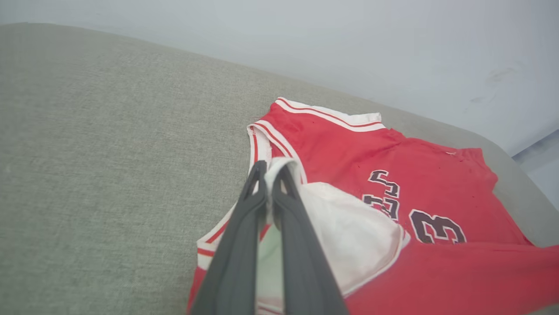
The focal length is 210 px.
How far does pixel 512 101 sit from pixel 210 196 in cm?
99.7

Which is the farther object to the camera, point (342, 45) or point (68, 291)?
point (342, 45)

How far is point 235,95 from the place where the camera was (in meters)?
0.301

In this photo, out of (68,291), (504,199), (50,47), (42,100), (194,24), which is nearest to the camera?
(68,291)

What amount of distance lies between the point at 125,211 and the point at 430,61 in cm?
73.0

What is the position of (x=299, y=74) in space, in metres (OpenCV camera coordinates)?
(0.061, -0.208, 0.591)

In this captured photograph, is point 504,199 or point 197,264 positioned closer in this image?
point 197,264

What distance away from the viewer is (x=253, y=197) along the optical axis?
82 mm

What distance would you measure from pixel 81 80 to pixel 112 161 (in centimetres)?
13.1

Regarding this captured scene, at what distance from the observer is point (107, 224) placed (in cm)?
15.6

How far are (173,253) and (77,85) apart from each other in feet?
0.730

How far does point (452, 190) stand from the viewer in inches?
11.91

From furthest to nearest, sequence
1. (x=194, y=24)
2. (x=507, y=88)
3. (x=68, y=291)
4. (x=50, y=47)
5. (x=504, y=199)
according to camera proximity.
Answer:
(x=507, y=88), (x=194, y=24), (x=504, y=199), (x=50, y=47), (x=68, y=291)

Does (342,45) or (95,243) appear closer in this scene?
(95,243)

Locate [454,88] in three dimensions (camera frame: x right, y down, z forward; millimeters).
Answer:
(540, -188, 635)

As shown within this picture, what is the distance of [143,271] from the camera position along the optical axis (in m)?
0.145

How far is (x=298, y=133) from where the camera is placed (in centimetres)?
26.2

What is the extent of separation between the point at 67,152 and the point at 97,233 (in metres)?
0.084

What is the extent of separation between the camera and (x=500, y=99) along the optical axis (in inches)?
26.29

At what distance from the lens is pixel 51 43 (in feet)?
0.891

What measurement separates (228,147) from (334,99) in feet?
0.761

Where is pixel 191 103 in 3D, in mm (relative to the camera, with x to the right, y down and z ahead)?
(-106, -57, 264)

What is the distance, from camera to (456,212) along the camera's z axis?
0.910 feet
